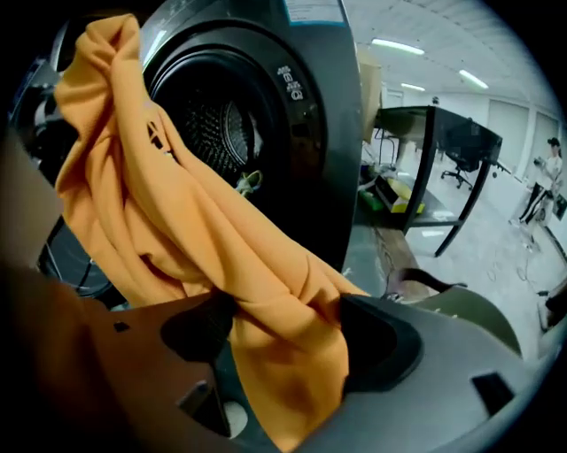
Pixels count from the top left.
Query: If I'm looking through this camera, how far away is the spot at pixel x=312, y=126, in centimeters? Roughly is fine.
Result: 15 centimeters
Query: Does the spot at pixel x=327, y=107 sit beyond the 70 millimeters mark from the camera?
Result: yes
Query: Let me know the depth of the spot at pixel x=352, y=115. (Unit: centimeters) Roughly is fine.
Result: 13 centimeters
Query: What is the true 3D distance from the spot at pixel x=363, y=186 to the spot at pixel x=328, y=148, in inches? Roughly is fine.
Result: 34 inches
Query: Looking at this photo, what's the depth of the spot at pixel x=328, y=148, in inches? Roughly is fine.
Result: 6 inches
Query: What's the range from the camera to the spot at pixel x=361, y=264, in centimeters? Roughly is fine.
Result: 47 centimeters
